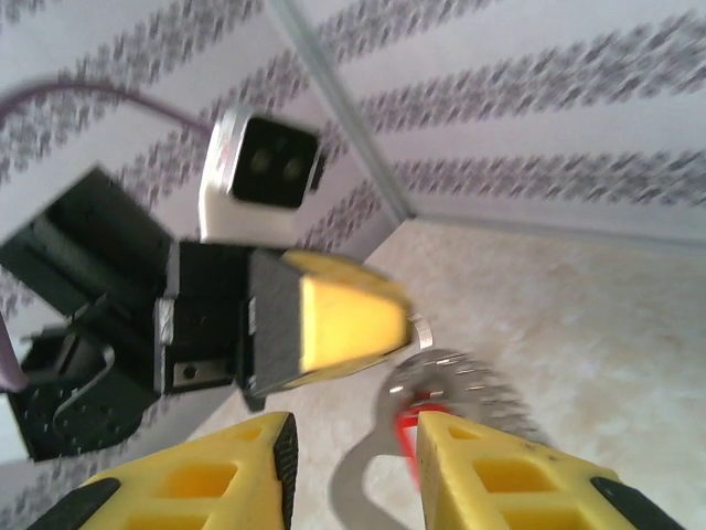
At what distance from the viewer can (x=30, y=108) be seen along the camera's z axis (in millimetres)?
557

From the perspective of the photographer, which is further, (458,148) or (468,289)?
(458,148)

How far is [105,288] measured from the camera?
23.2 cm

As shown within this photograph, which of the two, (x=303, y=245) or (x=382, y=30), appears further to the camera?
(x=303, y=245)

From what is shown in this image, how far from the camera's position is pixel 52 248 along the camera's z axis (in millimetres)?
219

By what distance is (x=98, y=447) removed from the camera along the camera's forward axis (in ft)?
0.835

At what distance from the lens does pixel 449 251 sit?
0.706 m

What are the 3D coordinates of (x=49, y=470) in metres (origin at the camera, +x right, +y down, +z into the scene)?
(-0.455, 0.301, 0.642)

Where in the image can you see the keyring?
[474, 381]

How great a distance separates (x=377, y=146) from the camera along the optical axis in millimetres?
823

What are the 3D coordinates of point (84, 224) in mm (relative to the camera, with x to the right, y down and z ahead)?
(-139, -23, 223)

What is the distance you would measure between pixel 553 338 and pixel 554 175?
0.749 feet

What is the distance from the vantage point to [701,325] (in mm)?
404

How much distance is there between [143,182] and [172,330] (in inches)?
21.60

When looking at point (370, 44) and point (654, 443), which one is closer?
point (654, 443)

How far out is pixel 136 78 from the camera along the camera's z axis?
0.614 m

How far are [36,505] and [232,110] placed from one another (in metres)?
0.746

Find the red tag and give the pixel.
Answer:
(405, 434)

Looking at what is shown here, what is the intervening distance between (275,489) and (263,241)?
15.5 cm
